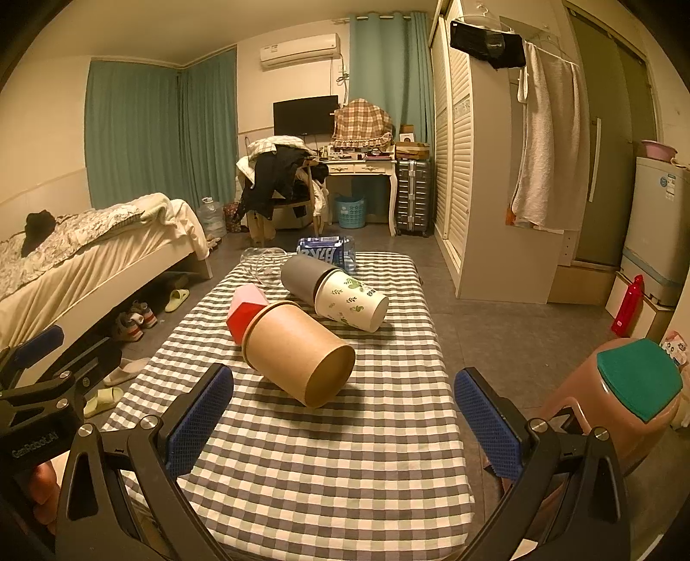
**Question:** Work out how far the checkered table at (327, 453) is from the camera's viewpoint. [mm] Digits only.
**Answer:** 201

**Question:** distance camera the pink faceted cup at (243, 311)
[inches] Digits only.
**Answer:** 12.0

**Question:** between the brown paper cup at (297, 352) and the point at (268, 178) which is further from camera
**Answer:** point at (268, 178)

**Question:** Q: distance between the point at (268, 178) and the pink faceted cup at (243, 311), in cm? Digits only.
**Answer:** 150.5

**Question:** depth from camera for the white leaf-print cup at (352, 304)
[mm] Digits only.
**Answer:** 331

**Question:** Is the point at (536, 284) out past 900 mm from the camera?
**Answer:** yep

